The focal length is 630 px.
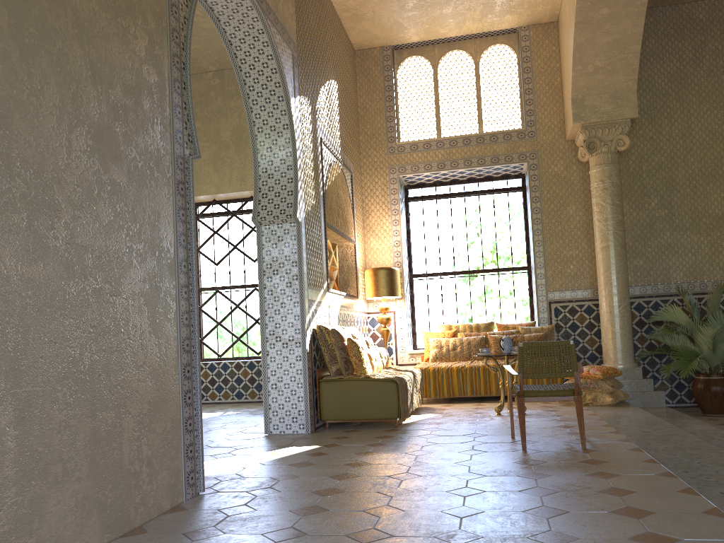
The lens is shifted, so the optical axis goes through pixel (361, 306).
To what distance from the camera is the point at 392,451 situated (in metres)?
7.36

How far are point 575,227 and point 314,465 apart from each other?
8908mm

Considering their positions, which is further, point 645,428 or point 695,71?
point 695,71

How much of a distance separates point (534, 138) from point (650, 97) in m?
2.46

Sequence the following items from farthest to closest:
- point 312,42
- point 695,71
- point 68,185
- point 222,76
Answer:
point 222,76 → point 695,71 → point 312,42 → point 68,185

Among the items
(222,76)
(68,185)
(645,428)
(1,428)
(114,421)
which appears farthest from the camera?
(222,76)

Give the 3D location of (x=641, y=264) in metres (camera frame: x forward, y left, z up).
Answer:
(12.96, -5.79, 0.86)

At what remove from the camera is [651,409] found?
11.3m

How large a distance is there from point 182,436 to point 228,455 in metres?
2.29

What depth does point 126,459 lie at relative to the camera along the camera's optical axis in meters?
4.61

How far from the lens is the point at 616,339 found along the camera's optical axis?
12127 millimetres

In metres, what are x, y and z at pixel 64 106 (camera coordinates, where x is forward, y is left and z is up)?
(4.16, 1.98, 1.33)

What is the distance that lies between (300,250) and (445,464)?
4.10 m

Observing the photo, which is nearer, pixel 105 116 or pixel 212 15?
pixel 105 116

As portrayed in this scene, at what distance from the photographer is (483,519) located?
4470 mm

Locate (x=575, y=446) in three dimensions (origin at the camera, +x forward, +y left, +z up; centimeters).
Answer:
(709, -242, -159)

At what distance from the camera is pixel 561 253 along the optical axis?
13.3 meters

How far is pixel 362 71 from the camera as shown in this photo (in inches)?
565

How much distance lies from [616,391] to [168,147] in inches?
344

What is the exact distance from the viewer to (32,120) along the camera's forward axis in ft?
12.6

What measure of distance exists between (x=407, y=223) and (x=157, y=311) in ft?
34.0

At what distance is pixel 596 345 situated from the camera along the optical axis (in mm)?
13068

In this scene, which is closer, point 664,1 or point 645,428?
point 645,428
